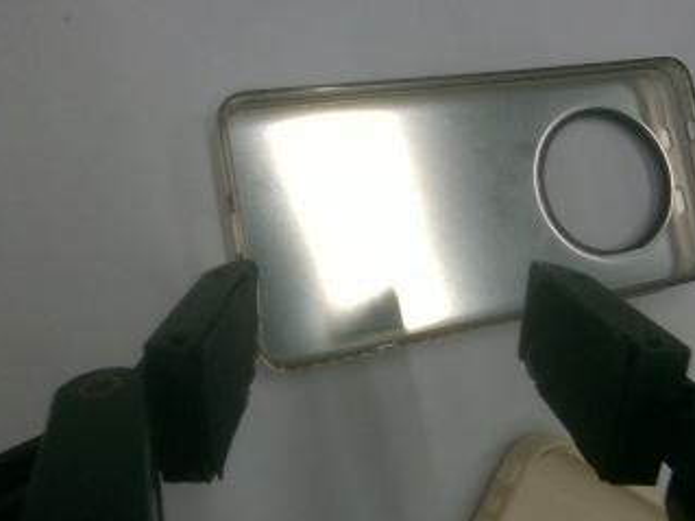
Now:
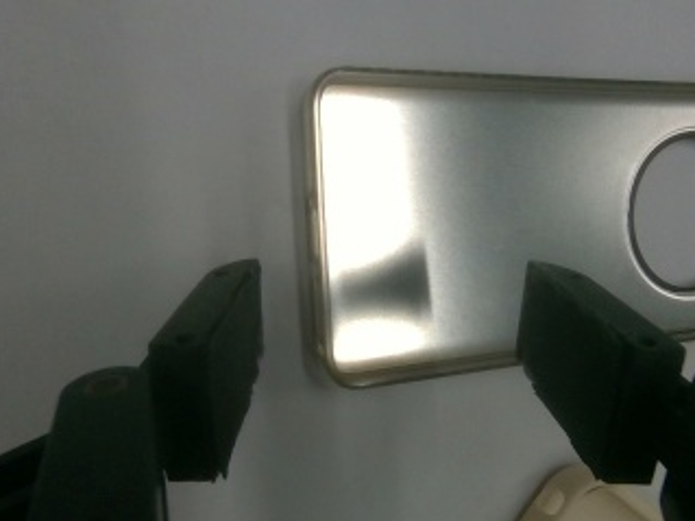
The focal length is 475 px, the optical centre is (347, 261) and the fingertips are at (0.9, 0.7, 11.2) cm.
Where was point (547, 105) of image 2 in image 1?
[443, 102]
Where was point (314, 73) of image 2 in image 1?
[221, 100]
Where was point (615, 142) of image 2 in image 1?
[513, 128]
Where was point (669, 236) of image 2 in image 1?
[586, 205]
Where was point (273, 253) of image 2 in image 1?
[207, 255]
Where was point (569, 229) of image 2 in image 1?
[484, 208]
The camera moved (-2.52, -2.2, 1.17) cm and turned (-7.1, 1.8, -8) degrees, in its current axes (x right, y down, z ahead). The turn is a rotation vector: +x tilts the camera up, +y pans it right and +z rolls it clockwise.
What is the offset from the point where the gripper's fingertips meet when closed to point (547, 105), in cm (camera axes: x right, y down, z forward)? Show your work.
In image 1: (443, 102)
Lens distortion: small
With the camera's turn undone = (443, 102) rotated by (7.1, -1.8, 8) degrees = (458, 50)
Disparity in x = 458 - 547 = -89 px
Pixels from centre = 458 - 347 = 111 px
Depth = (focal length * move right - pixels from centre * move ahead) / disparity = (475 * (-2.52) - 111 * 1.17) / (-89) = (-1197 - 129.87) / (-89) = -1326.87 / (-89) = 14.9 cm
Right of the camera = (x - centre x) * depth / focal length = (547 - 347) * 14.9 / 475 = 6.3 cm
Down from the camera = (y - centre y) * depth / focal length = (105 - 261) * 14.9 / 475 = -4.9 cm
From the fingertips = (right, down, depth) - fingertips = (6.3, -4.9, 14.9) - (0.9, 0.7, 11.2) = (5.4, -5.6, 3.7) cm
Would closing now pinch that exact spot? no
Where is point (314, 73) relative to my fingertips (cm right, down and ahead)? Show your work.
In image 1: (221, 100)
Lens distortion: small
With the camera's turn undone = (221, 100) rotated by (7.1, -1.8, 8) degrees = (227, 11)
Disparity in x = 227 - 314 = -87 px
Pixels from centre = 227 - 347 = -120 px
Depth = (focal length * move right - pixels from centre * move ahead) / disparity = (475 * (-2.52) - (-120) * 1.17) / (-87) = (-1197 - (-140.4)) / (-87) = -1056.6 / (-87) = 12.1 cm
Right of the camera = (x - centre x) * depth / focal length = (314 - 347) * 12.1 / 475 = -0.8 cm
Down from the camera = (y - centre y) * depth / focal length = (73 - 261) * 12.1 / 475 = -4.8 cm
From the fingertips = (right, down, depth) - fingertips = (-0.8, -4.8, 12.1) - (0.9, 0.7, 11.2) = (-1.7, -5.5, 0.9) cm
Would closing now pinch that exact spot? no
